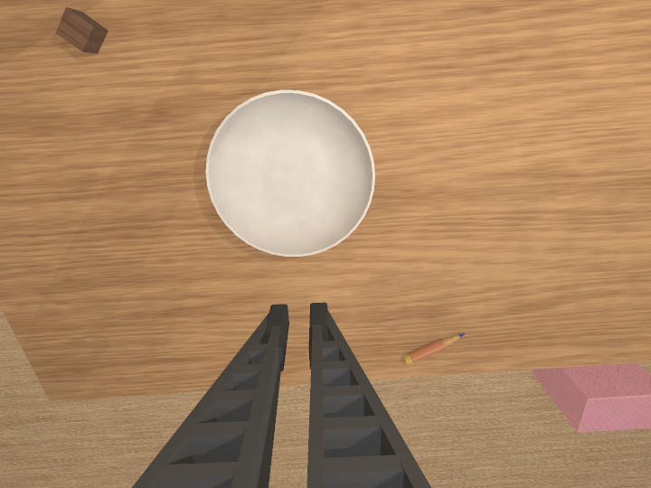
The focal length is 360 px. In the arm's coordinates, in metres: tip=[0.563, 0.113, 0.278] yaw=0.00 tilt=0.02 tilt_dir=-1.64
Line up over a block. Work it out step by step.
Block: at (81, 31)
Where the gripper would land: (312, 155)
Error right in the image ≈ -0.224 m
Error up in the image ≈ 0.135 m
Image right, in the arm's axes = (cos(yaw), sin(yaw)) = (cos(0.00), sin(0.00)) = (1.000, 0.000)
Image up, in the arm's axes = (-sin(yaw), cos(yaw)) = (0.000, 1.000)
Move = error right × image right + error up × image up = -0.224 × (1.000, 0.000) + 0.135 × (0.000, 1.000) = (-0.224, 0.135) m
New position = tip + move = (0.563, 0.113) + (-0.224, 0.135) = (0.339, 0.248) m
Distance to move = √((-0.224)² + 0.135²) = 0.262 m
Lined up to begin with (within 0.02 m)? 0.262 ≥ 0.02, so no
